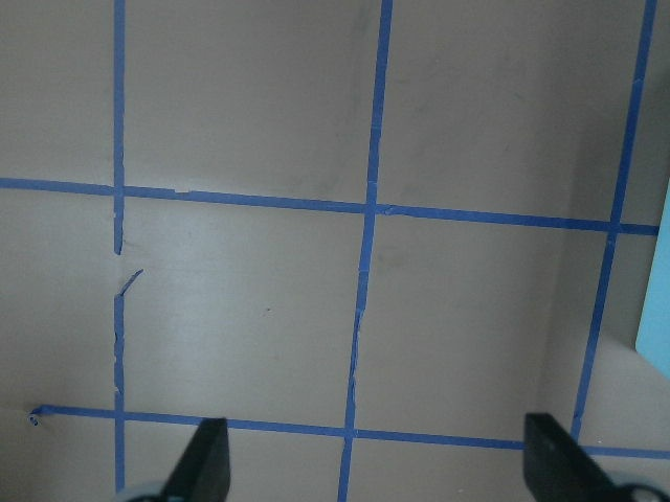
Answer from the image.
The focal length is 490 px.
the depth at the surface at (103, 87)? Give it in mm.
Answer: 458 mm
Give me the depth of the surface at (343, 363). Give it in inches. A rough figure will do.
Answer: 20 in
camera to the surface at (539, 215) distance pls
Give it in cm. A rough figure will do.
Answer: 47 cm
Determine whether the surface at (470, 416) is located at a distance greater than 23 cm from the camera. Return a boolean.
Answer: true
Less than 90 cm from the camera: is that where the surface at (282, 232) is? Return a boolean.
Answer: true
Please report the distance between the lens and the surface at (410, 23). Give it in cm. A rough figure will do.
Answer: 44 cm
